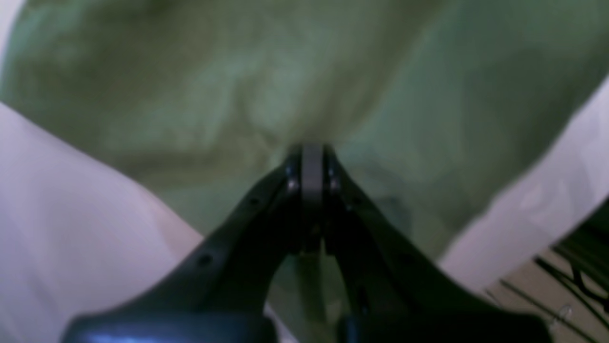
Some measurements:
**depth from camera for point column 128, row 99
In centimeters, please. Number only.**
13.5

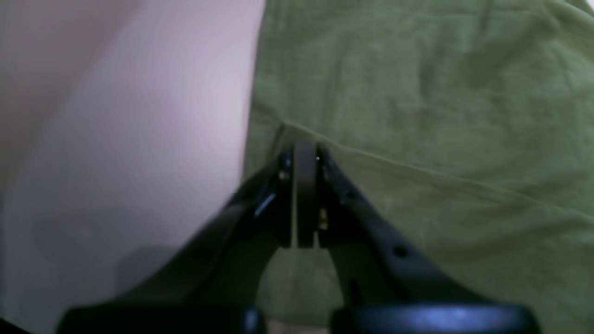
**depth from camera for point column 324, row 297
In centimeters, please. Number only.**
17.1

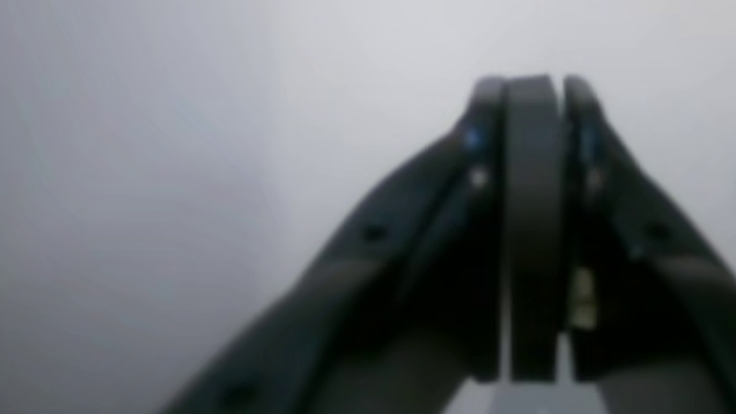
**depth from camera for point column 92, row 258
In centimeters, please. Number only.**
28.8

